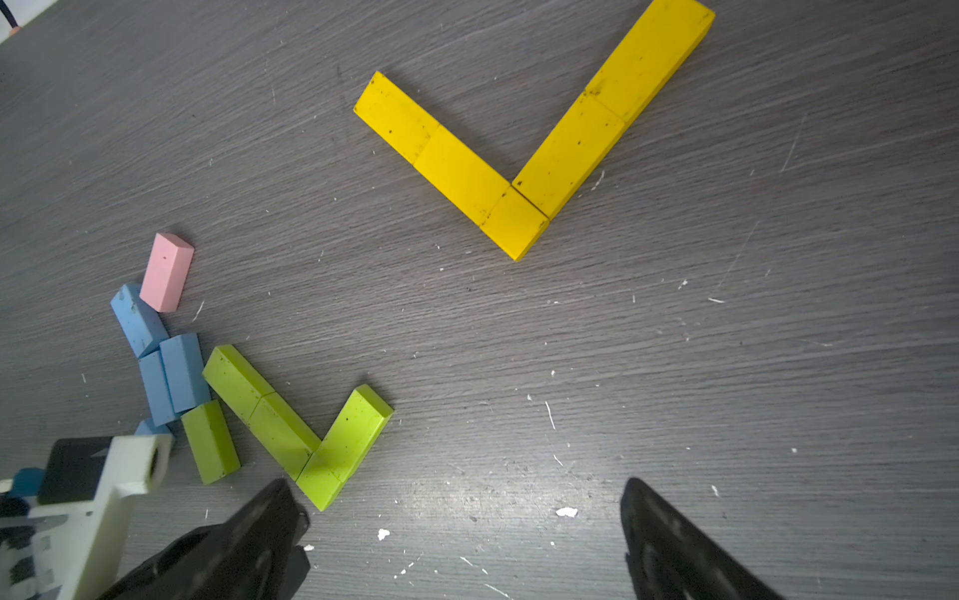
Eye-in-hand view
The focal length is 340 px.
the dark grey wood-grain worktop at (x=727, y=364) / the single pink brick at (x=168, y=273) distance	42.8 cm.
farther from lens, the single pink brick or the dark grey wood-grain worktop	The single pink brick.
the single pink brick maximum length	6.6 cm.
